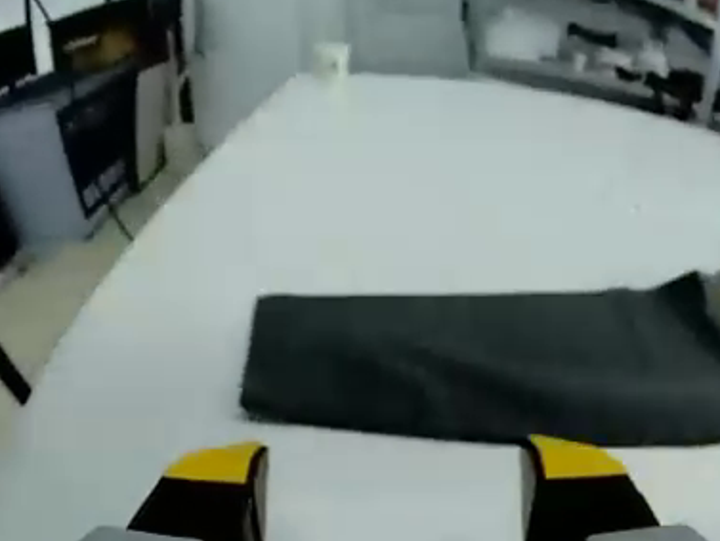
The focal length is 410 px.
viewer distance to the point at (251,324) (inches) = 9.3
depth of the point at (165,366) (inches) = 8.2
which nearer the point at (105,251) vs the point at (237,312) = point at (237,312)
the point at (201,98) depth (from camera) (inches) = 85.2
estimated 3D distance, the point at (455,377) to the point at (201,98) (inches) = 97.1
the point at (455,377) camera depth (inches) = 7.9
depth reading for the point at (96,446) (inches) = 6.4
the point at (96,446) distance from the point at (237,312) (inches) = 4.8
